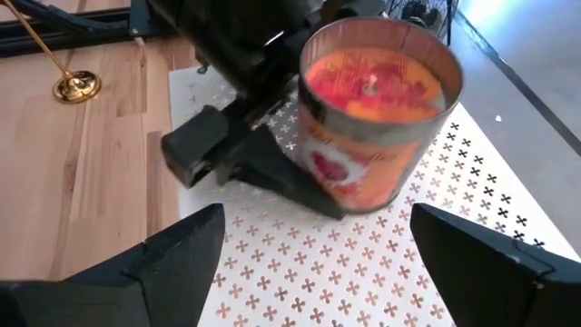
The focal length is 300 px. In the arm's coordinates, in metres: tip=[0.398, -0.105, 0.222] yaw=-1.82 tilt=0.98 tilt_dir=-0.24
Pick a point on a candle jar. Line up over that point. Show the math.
Candle jar: at (349, 131)
Spot straight below the gripper: (316, 270)
Offset right in the image: about 0.012 m
Offset up in the image: about 0.036 m
Image right, in the arm's axes = (cos(yaw), sin(yaw)) = (cos(-1.82), sin(-1.82)) = (-0.247, -0.969)
Image up, in the arm's axes = (-sin(yaw), cos(yaw)) = (0.969, -0.247)
Move = offset right * image right + offset up * image up = 0.012 * (-0.247, -0.969) + 0.036 * (0.969, -0.247) = (0.032, -0.021) m
Target = tip + move = (0.398, -0.105) + (0.032, -0.021) = (0.430, -0.126) m
Distance to move = sqrt(0.032^2 + (-0.021)^2) = 0.038 m
Lined up before the move (within 0.02 m)? 0.038 >= 0.02, so no
